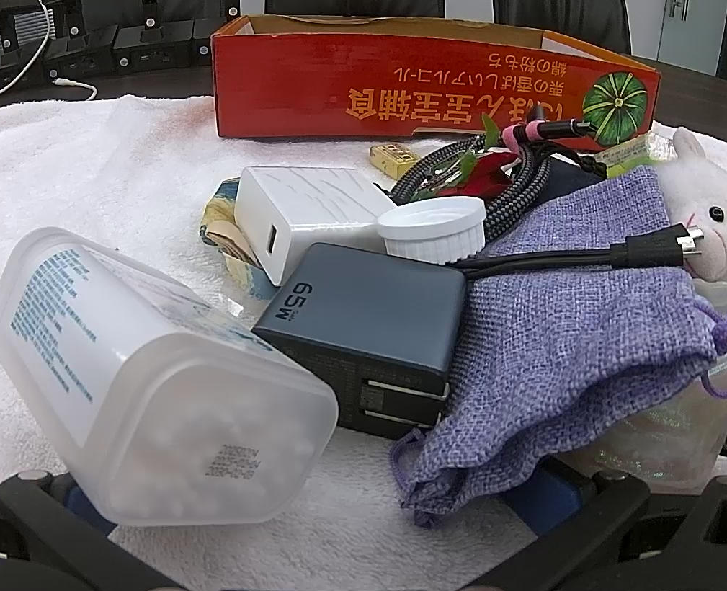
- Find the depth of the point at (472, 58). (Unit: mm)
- Approx. 314 mm
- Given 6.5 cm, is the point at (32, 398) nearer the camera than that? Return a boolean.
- False
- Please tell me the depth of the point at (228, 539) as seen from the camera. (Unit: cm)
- Approx. 12.4 cm
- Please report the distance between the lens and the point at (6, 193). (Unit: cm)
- Approx. 27.8 cm
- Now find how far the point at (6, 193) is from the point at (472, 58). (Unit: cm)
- Approx. 30.5 cm
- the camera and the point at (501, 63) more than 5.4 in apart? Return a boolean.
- True
